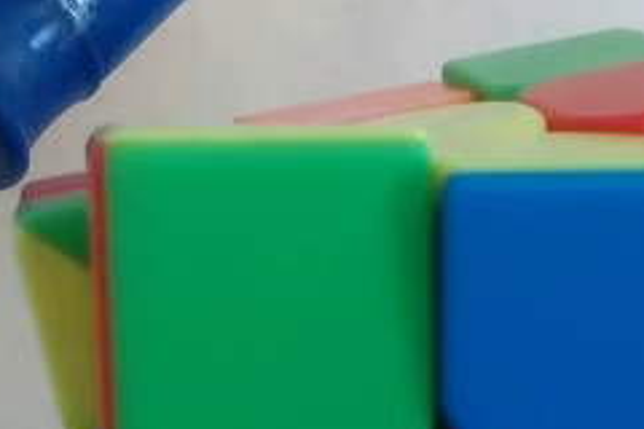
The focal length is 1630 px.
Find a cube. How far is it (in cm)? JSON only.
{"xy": [264, 266], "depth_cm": 8.0}
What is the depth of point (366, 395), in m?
0.08
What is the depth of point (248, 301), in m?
0.08
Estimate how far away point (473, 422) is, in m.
0.08
